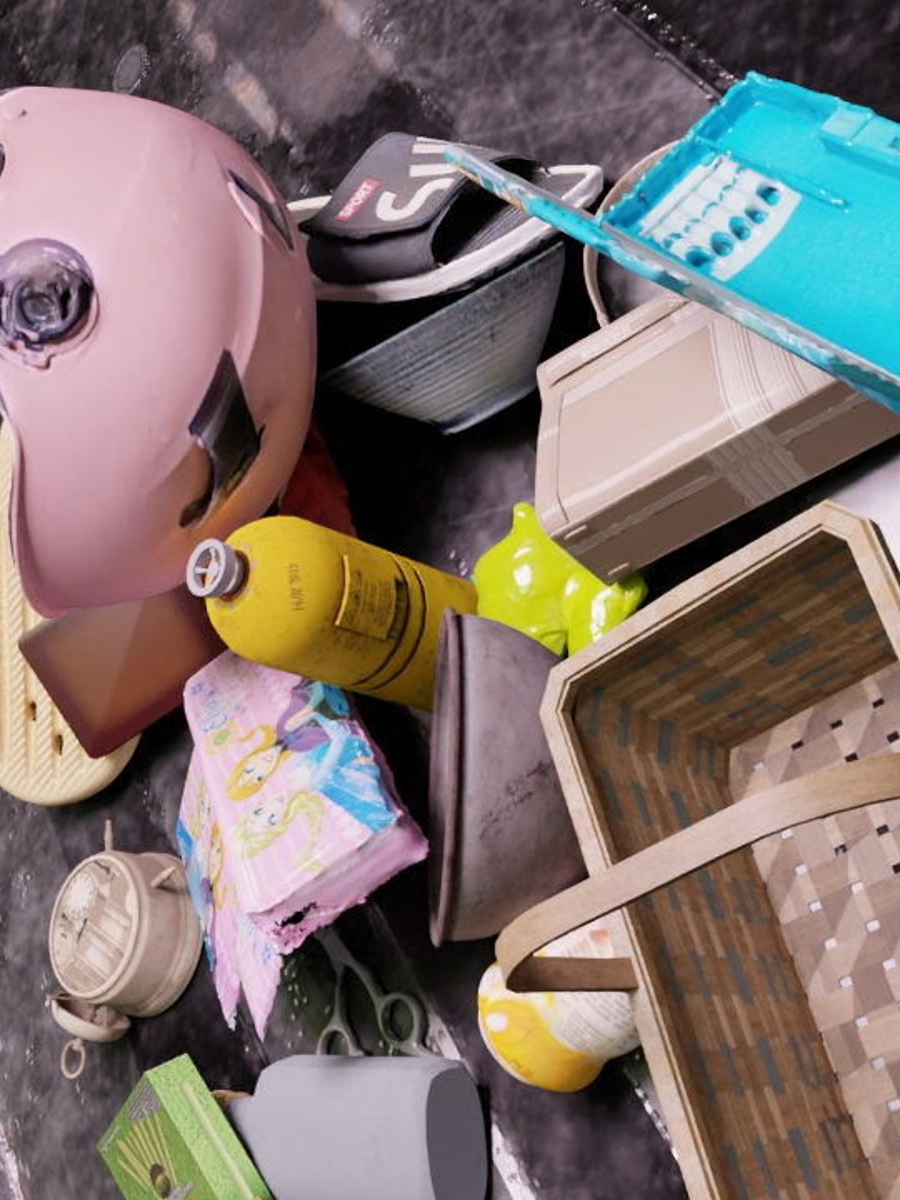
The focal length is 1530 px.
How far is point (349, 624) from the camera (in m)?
0.680
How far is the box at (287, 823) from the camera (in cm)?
75.2
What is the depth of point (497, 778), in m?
0.626
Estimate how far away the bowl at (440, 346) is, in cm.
75.8
